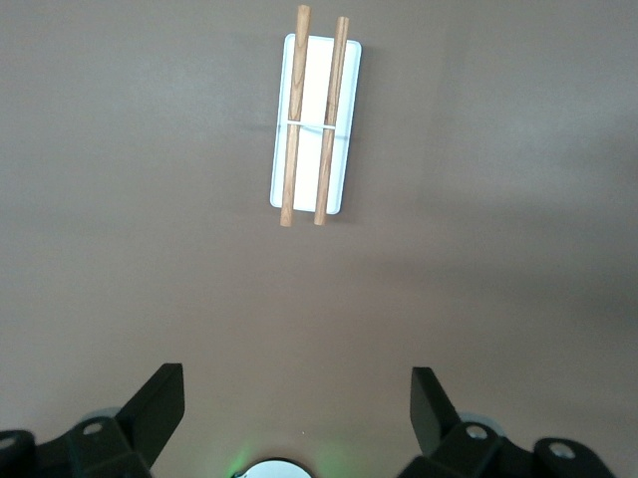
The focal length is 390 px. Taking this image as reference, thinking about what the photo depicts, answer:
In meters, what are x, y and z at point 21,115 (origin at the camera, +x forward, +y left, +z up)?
(0.575, 0.451, 0.193)

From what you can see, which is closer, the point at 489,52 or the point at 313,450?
the point at 489,52

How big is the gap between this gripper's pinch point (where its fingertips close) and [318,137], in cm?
43.3

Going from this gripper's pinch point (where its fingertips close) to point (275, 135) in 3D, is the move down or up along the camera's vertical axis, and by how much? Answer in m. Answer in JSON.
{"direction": "up", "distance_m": 0.220}

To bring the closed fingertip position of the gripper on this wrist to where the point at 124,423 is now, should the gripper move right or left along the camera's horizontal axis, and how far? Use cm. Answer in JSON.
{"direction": "left", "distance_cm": 5.0}

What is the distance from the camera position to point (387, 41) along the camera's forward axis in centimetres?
53.1

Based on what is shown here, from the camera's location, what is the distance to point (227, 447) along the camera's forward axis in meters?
0.703

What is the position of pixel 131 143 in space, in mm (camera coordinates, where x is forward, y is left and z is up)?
(579, 288, 150)

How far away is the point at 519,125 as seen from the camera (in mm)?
550

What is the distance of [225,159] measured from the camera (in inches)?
22.80

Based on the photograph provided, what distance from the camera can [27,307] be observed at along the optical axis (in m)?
0.651

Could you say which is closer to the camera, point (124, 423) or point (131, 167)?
point (124, 423)

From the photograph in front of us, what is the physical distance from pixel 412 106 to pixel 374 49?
9.4 cm

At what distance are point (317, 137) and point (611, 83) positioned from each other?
0.415 m

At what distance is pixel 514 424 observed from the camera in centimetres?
66.9

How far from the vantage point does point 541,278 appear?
23.76 inches

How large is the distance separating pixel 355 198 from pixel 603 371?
0.508 meters

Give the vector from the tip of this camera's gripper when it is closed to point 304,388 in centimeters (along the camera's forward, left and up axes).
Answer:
(50.3, 2.0, -19.0)

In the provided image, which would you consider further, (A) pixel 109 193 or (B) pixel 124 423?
(A) pixel 109 193

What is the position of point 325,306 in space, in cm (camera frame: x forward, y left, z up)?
(62.9, -0.5, -10.2)

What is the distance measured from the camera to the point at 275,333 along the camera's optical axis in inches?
25.34

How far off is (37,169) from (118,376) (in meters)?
0.369

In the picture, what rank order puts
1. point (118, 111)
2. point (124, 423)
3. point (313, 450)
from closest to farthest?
point (124, 423), point (118, 111), point (313, 450)

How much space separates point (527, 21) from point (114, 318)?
77.3 cm

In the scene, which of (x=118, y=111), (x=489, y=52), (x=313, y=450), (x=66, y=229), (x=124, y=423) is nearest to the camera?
(x=124, y=423)

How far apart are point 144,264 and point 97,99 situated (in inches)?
10.16

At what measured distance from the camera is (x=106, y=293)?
639 mm
